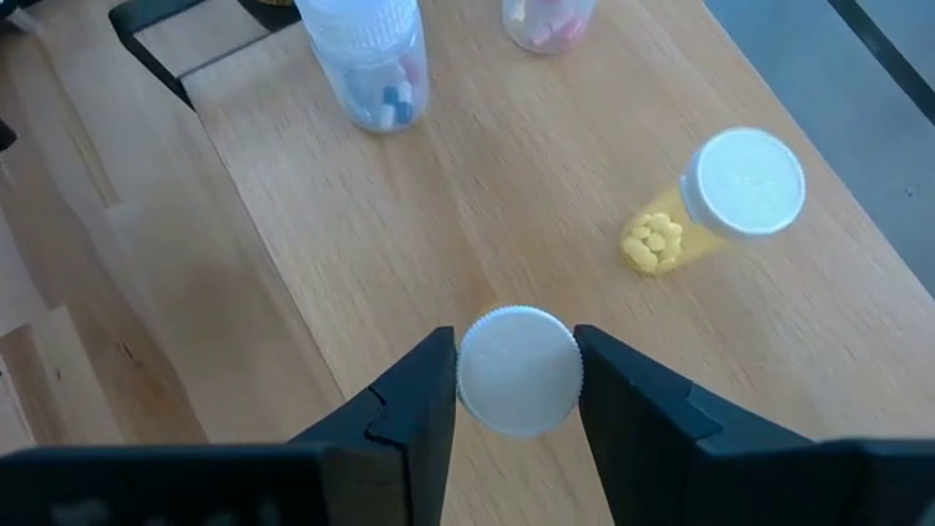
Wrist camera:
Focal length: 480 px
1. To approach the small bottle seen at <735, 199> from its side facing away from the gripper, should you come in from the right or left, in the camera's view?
right
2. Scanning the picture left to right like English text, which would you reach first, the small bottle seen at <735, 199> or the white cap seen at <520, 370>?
the white cap
